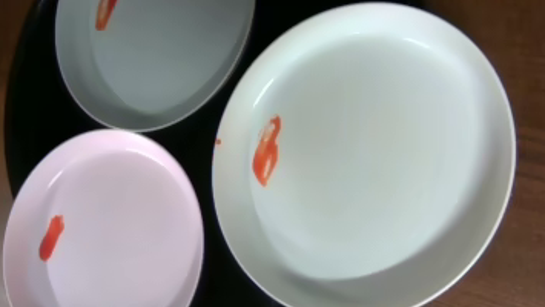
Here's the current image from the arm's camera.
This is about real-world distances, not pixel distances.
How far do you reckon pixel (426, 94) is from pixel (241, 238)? 14.1 cm
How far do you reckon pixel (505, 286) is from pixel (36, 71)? 40.6 cm
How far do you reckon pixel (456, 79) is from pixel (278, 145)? 11.2 cm
